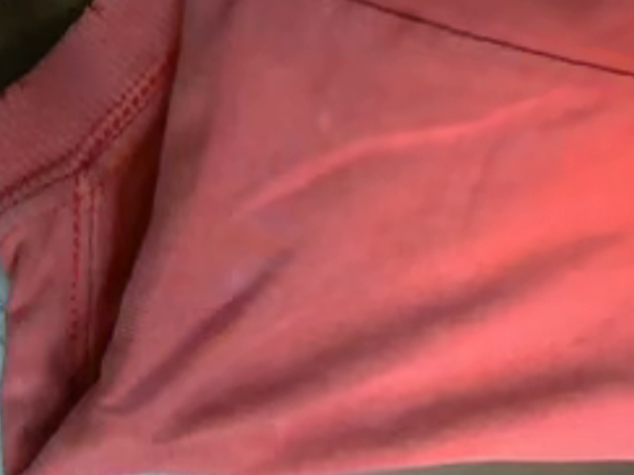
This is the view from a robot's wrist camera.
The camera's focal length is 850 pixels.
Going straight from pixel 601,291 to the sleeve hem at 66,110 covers 4.7 in.
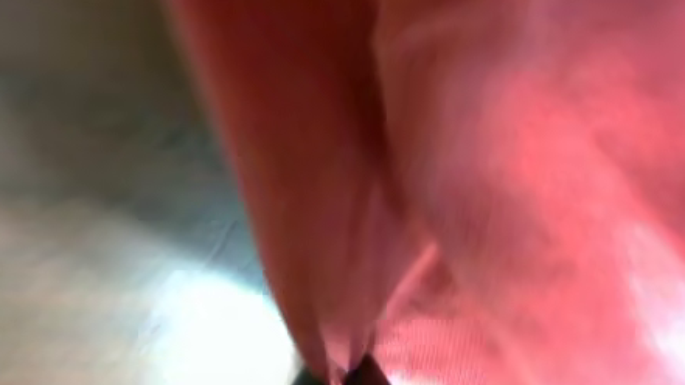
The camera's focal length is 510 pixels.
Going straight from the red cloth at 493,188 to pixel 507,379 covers 1.9 in.
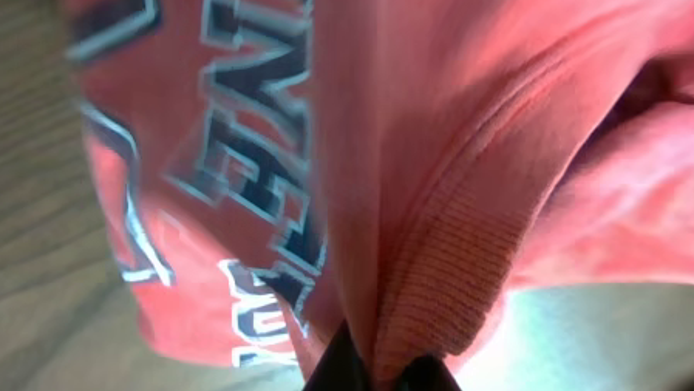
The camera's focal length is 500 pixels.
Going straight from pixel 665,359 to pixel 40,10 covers 11.8 in.
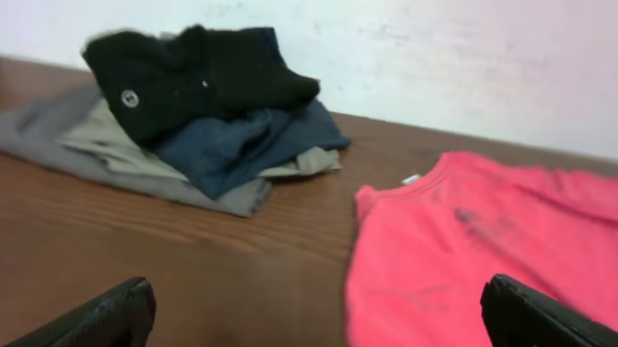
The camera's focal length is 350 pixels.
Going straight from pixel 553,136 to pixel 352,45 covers 15.8 in.
